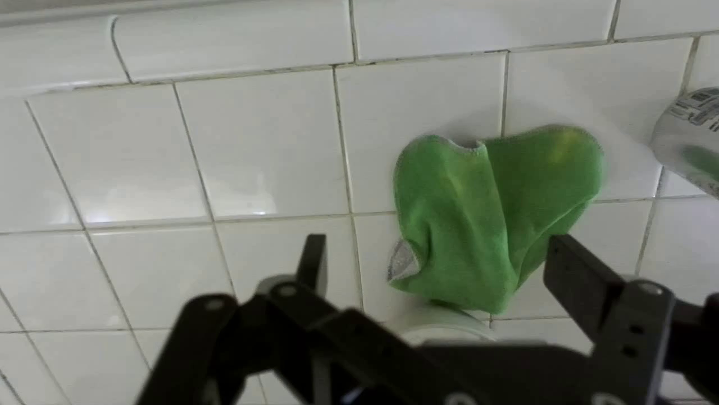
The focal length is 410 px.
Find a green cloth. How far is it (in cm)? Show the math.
Position in the image: (495, 196)
Opposite edges: (397, 212), (574, 222)
Size in pixels = √((574 - 397)² + (222 - 212)²) = 177 px
Real size ≈ 12.5 cm
Depth = focal length × real size / size in pixels = 410 × 12.5 / 177 = 29.0 cm
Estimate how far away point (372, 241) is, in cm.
33.0
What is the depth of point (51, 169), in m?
0.32
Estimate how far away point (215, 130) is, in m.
0.29
